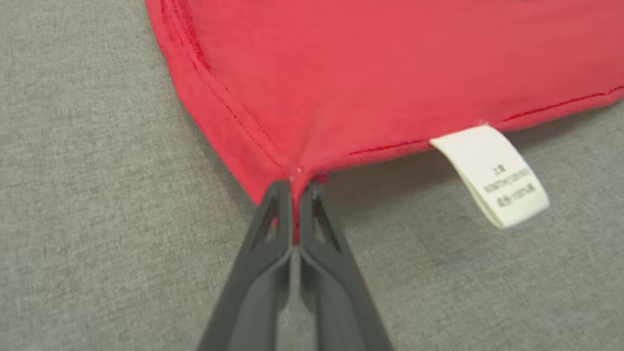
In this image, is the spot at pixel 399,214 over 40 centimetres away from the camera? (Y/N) N
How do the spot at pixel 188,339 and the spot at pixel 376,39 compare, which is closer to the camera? the spot at pixel 188,339
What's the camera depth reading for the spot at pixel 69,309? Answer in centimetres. 11.9 centimetres
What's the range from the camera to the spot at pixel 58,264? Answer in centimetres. 12.6 centimetres
